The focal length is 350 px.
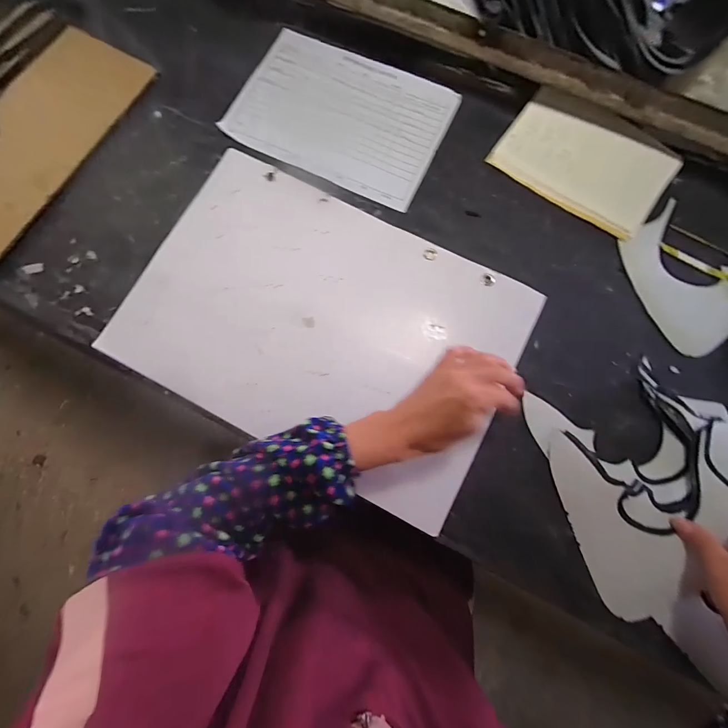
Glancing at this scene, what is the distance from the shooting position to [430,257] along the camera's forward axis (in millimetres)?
458

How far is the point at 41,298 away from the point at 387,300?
44.4 cm

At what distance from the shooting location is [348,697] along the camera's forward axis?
0.21m

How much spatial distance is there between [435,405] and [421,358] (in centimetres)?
13.6

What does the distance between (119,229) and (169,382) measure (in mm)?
225

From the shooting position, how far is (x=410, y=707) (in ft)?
0.82

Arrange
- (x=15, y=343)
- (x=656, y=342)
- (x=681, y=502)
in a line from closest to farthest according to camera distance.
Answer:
(x=681, y=502) → (x=656, y=342) → (x=15, y=343)

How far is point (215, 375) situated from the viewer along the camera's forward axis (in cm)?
42.5

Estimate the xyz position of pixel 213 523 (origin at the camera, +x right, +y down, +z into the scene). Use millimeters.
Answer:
(-123, 131, 288)

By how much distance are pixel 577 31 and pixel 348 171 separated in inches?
13.13

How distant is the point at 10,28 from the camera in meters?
0.54

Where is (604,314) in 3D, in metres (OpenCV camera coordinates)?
(0.293, -0.061, 0.429)

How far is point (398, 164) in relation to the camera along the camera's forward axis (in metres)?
0.49

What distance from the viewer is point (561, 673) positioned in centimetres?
93.5

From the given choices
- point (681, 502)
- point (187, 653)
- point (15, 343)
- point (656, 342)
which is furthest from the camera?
point (15, 343)

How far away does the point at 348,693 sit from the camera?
0.711ft

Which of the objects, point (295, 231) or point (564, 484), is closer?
point (564, 484)

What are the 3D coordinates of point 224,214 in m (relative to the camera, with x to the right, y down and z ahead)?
(-0.184, -0.198, 0.465)

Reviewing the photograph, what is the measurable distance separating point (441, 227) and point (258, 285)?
10.06 inches

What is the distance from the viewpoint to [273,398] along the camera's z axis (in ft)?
1.39

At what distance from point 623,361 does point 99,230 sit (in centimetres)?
68.4

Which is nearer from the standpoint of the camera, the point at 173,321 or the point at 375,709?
the point at 375,709

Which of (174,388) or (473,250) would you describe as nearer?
(174,388)
